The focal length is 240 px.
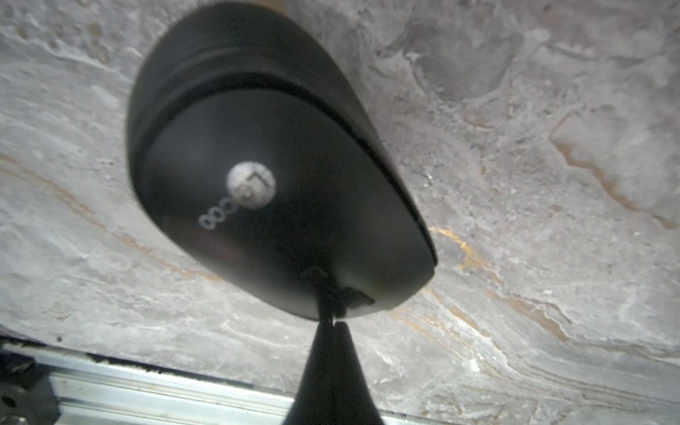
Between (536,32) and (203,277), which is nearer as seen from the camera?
(536,32)

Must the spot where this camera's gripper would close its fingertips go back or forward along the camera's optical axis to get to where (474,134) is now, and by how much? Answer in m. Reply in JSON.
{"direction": "back", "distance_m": 0.020}

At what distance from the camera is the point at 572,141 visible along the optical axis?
0.08 m

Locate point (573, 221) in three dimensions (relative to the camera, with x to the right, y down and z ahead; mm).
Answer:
(90, 6, 89)

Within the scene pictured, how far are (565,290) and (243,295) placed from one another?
14.3cm

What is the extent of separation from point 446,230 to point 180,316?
0.414 feet

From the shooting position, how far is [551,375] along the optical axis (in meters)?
0.13

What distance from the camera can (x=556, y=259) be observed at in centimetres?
9.7

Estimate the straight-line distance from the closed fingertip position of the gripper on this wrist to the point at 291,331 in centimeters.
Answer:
3.4

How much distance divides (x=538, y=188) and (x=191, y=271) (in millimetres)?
137

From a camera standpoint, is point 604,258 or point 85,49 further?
point 604,258

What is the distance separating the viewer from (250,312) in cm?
11.2

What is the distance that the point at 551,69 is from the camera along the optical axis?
0.221ft

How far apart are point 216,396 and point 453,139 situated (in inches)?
7.18

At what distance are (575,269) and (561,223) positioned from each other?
0.03 metres

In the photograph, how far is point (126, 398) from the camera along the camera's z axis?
5.49 inches

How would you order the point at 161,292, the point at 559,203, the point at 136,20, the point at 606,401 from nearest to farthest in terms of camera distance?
1. the point at 136,20
2. the point at 559,203
3. the point at 161,292
4. the point at 606,401

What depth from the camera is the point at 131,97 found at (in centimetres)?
6.8

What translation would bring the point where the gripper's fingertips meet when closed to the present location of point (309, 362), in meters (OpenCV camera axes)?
(-0.008, -0.005, -0.022)

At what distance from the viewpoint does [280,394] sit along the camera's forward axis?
5.73 inches

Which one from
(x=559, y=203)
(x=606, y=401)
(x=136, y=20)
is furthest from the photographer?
(x=606, y=401)

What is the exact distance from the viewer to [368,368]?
13.2 cm

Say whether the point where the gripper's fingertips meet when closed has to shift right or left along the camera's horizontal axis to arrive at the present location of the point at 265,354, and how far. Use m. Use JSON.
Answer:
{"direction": "left", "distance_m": 0.038}

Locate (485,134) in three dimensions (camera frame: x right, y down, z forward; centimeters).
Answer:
(4.7, -2.1, 7.5)

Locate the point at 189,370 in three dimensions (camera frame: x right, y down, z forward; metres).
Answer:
(-0.083, 0.089, 0.135)

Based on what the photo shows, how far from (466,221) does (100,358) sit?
7.61 inches

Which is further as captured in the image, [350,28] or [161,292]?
[161,292]
